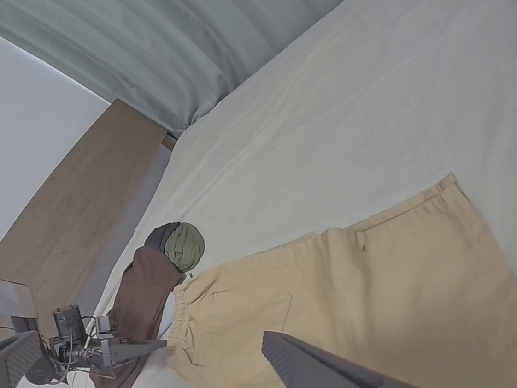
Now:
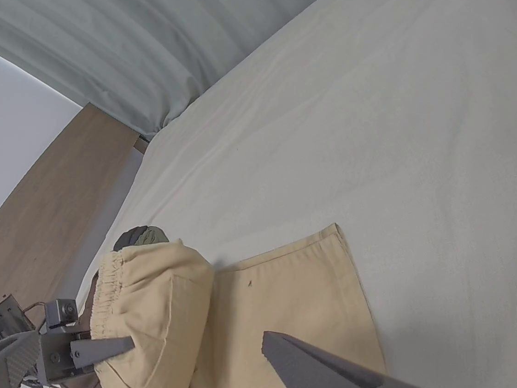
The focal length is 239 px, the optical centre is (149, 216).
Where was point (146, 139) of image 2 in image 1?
[174, 136]
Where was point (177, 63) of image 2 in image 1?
[207, 60]
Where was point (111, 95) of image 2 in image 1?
[140, 91]
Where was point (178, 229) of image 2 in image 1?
[212, 225]
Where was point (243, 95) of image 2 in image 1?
[276, 93]
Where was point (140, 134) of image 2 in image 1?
[168, 131]
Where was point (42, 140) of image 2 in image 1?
[71, 135]
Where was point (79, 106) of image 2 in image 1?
[107, 102]
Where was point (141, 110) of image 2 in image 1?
[170, 107]
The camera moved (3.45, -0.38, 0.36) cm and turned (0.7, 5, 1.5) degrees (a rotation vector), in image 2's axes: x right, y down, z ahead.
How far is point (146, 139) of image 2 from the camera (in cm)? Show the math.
Match in image 1: (174, 136)
Lens distortion: small
Without the rotation = (174, 136) rotated by (-0.7, -5, -1.5) degrees = (151, 139)
Disparity in x = 151 - 146 = 5 px, too small to triangulate
Depth ≈ 151.6 cm
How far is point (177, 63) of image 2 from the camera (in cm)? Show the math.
Match in image 1: (207, 60)
Lens distortion: too large to triangulate
Depth ≈ 106.0 cm
